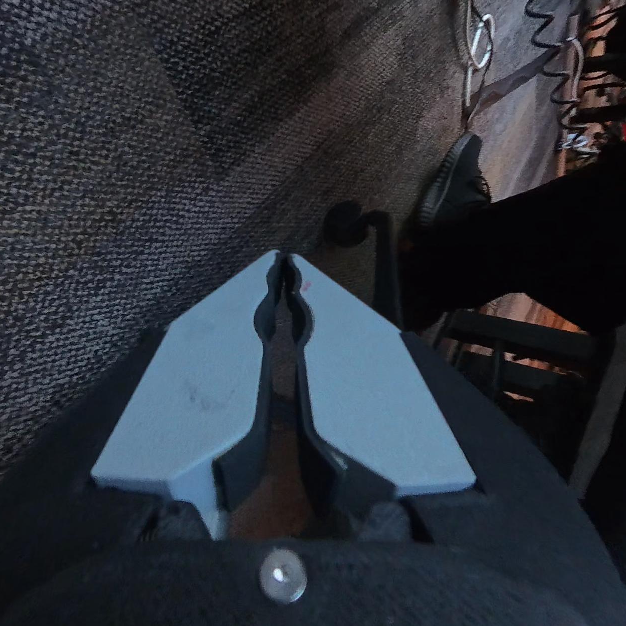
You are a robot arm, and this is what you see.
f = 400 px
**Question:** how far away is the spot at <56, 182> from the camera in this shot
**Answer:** 320mm

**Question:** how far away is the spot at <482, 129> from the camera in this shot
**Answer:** 1151mm

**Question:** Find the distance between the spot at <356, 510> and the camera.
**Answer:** 73mm

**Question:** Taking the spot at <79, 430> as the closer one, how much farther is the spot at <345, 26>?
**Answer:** 506mm

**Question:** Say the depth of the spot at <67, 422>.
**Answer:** 72mm

